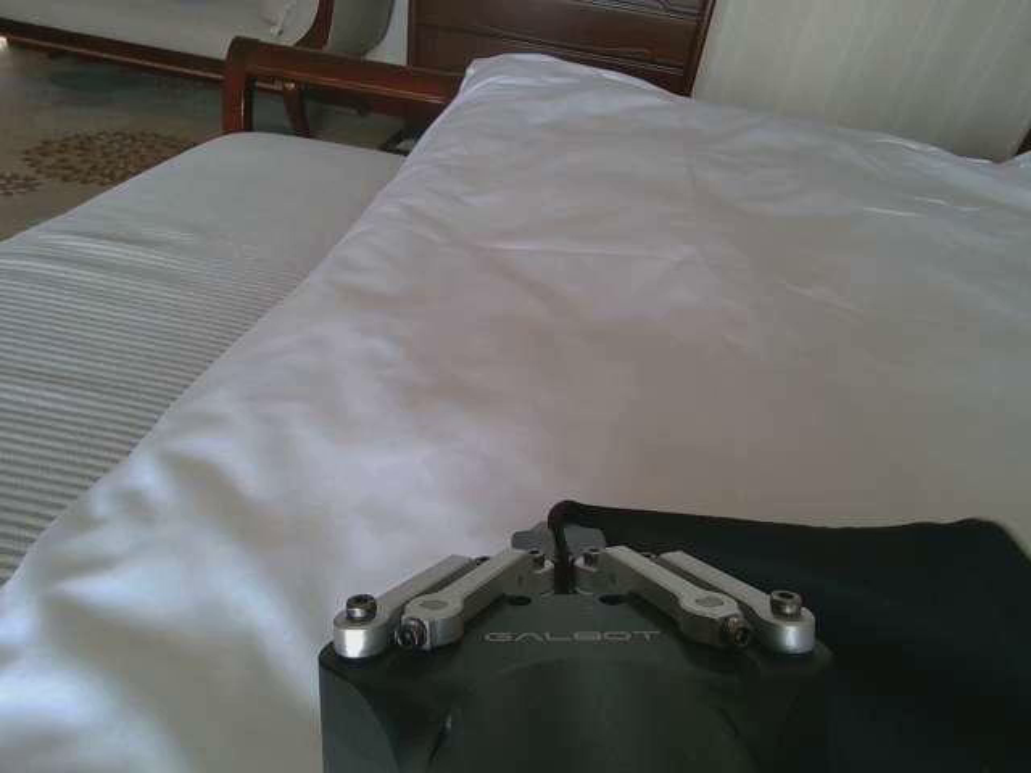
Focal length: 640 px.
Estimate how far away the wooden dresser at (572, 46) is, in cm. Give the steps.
True span ≈ 110.6 cm
Opposite edges: (409, 46), (703, 46)
Apparent span = 703 - 409 = 294 px
Distance = focal length × true span / apparent span = 640 × 110.6 / 294 = 240.8 cm
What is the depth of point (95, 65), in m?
2.94
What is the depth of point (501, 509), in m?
0.27
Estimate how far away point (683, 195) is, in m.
0.64
